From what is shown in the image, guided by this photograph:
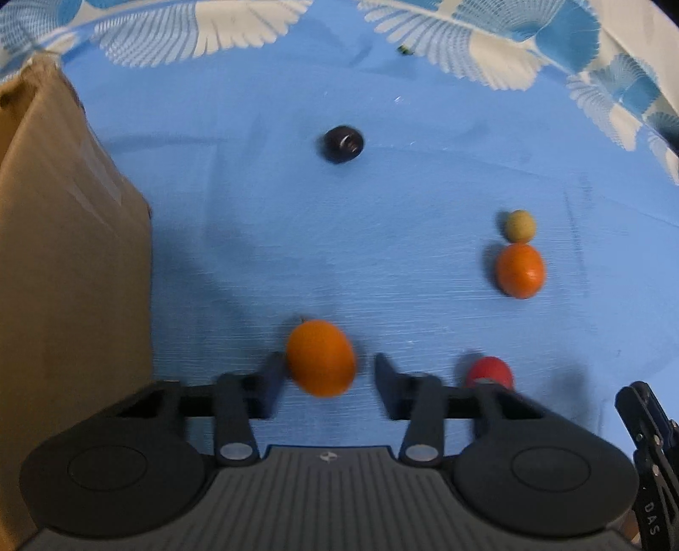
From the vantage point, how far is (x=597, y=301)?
0.210 m

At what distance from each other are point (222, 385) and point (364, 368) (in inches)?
3.97

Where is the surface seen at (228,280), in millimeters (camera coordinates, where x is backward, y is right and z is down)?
(-175, -59, -1)

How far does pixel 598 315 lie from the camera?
0.207 metres

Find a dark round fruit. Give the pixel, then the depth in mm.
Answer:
(343,143), 187 mm

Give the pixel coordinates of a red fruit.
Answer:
(488, 372)

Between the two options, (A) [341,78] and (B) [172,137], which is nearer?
(B) [172,137]

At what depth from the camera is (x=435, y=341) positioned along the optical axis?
183 mm

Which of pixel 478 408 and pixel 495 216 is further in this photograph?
pixel 495 216

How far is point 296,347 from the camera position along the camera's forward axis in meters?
0.140

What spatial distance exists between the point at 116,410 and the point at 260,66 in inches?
10.15

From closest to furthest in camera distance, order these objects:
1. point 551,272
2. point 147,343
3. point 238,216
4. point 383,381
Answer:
1. point 383,381
2. point 147,343
3. point 238,216
4. point 551,272

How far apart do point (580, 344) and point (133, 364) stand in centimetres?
31.3

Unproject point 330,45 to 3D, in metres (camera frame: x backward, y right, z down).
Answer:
(-0.224, 0.000, -0.214)

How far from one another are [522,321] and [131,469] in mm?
231

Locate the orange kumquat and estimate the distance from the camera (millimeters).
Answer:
(321, 358), 134 millimeters

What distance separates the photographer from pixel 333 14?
22.9 cm

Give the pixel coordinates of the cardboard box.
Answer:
(64,276)

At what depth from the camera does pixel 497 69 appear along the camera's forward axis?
0.260 metres

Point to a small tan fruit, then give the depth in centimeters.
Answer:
[520, 226], 19.8 centimeters

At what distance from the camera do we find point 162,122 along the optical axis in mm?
192

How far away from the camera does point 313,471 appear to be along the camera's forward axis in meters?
0.055

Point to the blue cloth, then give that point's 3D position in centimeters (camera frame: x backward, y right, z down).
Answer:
(425, 178), at (-20.8, 6.6, -7.4)
